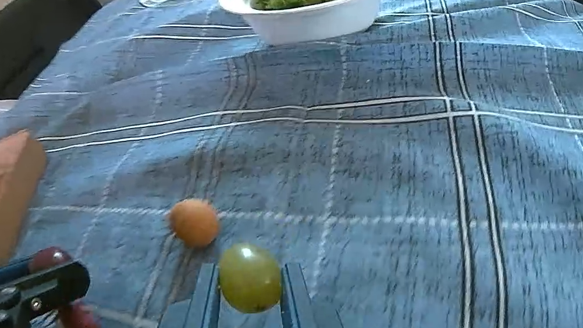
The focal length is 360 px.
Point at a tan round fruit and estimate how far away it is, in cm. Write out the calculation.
Pixel: (194, 220)
Edges: (169, 223), (219, 223)
Size in the image = 219 - 169 = 50 px
Actual size ≈ 2.5 cm
Distance = focal length · actual size / size in the image = 360 · 2.5 / 50 = 18.0 cm
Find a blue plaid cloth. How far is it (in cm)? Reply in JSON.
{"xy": [485, 176], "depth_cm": 15.1}
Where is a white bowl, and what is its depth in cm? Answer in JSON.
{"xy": [343, 15], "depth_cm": 22.5}
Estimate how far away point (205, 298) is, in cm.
9.4
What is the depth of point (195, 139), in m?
0.24
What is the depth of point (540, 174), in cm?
13.5
